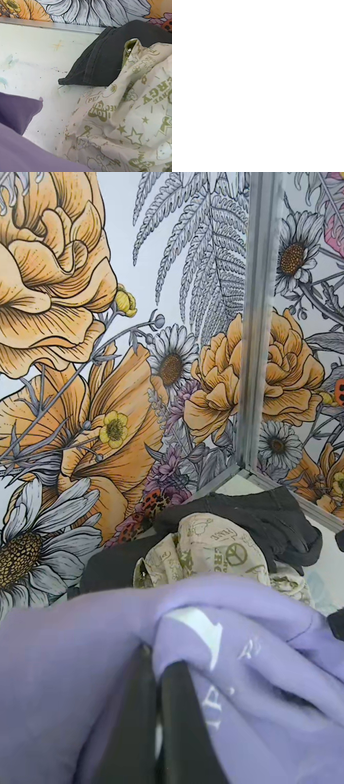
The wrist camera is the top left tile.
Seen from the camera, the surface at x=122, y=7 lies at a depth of 0.512 m.
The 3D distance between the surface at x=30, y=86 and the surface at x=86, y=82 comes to 0.159 m.
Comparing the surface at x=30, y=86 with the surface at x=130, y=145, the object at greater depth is the surface at x=30, y=86.
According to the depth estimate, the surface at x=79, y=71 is 0.496 m from the camera.
